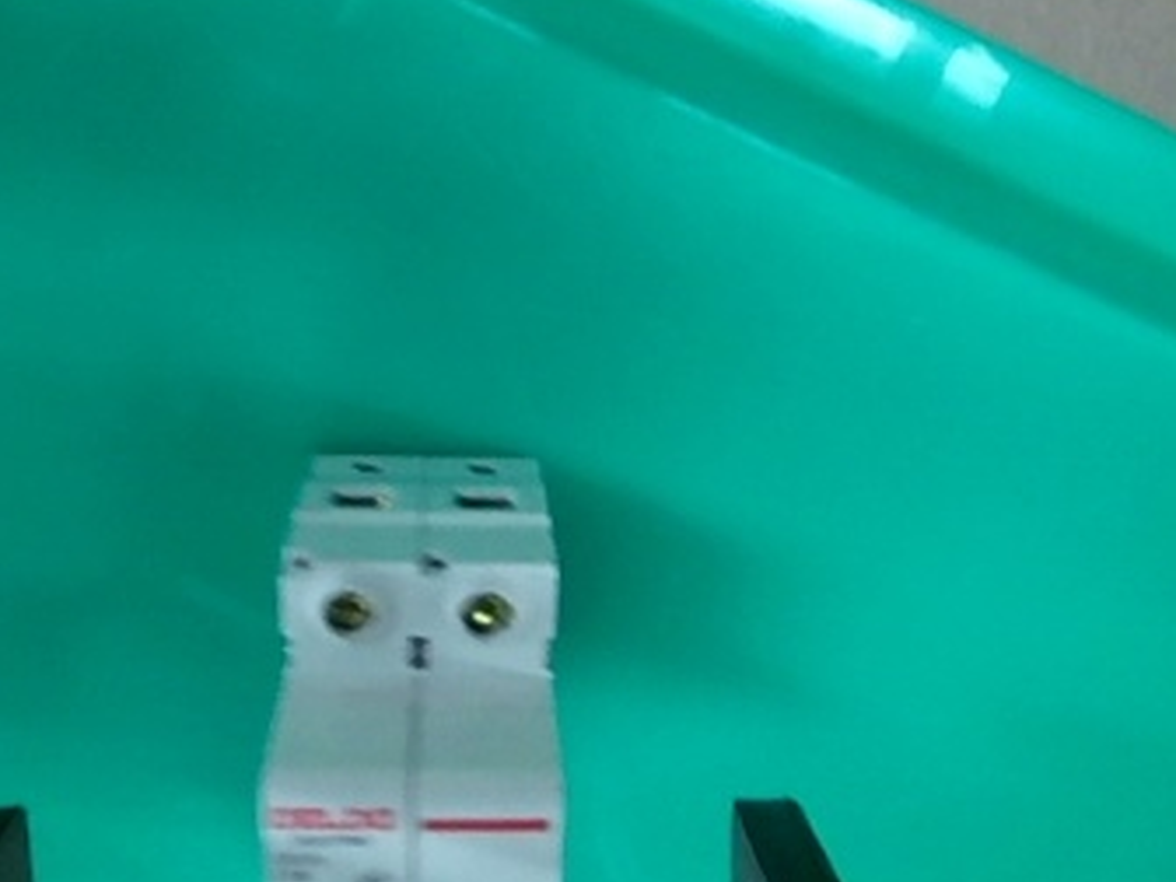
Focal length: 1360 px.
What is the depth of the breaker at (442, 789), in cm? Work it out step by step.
Physical span: about 3.4 cm
Edges: (264, 789), (561, 789)
Span in the image = 561 - 264 = 297 px
Distance from the camera = focal length * physical span / span in the image = 1360 * 3.4 / 297 = 15.6 cm
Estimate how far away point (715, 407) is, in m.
0.210
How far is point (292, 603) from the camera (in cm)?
17.2
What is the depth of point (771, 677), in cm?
22.5
